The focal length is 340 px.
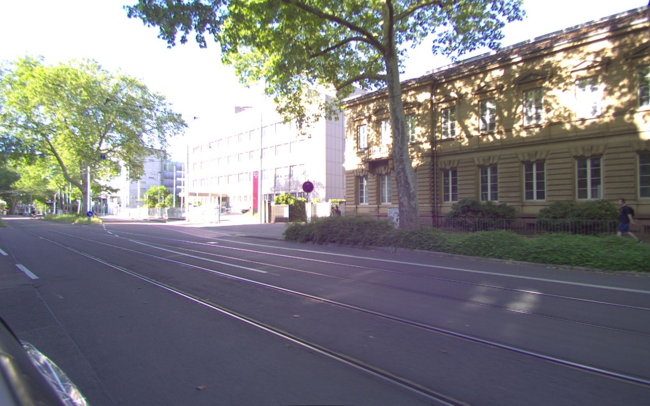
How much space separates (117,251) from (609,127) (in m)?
22.5

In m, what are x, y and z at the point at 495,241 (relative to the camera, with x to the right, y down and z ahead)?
(5.40, 1.17, 10.38)

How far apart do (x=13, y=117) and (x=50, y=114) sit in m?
4.82

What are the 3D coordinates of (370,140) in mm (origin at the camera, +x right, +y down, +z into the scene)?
(4062, -4749, 26941)

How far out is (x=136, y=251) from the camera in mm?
10625

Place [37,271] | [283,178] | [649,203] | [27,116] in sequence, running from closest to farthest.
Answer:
[37,271] → [649,203] → [27,116] → [283,178]

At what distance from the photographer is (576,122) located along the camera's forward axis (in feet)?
59.2

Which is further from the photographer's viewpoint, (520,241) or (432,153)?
(432,153)

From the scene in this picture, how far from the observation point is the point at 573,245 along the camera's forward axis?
29.4 feet

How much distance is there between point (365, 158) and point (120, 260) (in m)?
19.9

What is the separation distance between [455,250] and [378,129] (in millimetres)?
17212

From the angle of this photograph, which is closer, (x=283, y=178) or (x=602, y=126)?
(x=602, y=126)

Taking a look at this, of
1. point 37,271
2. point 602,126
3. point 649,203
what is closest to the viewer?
point 37,271

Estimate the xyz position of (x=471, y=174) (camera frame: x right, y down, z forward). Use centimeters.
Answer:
(979, -174, 2176)

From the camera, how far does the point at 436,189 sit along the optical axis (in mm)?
23362

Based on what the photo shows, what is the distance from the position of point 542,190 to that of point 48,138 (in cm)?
5119

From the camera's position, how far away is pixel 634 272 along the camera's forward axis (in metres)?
7.21

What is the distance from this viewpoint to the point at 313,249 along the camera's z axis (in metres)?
11.1

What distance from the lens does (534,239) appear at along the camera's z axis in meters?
9.70

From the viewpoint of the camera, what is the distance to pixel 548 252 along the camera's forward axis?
9.22 metres

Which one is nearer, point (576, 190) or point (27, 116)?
point (576, 190)

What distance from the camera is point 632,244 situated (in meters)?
8.25

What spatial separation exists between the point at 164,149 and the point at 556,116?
4928cm
